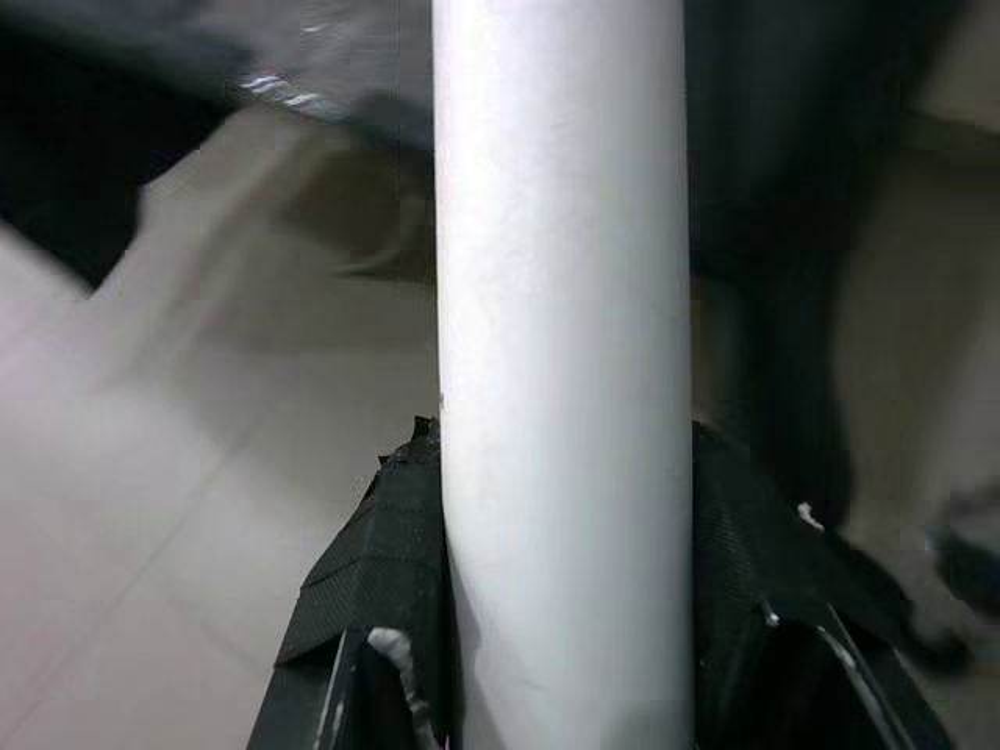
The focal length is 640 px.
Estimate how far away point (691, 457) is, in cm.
7.7
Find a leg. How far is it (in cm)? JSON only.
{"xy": [561, 377], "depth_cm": 6.8}
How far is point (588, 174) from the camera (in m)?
0.07
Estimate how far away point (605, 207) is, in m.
0.07
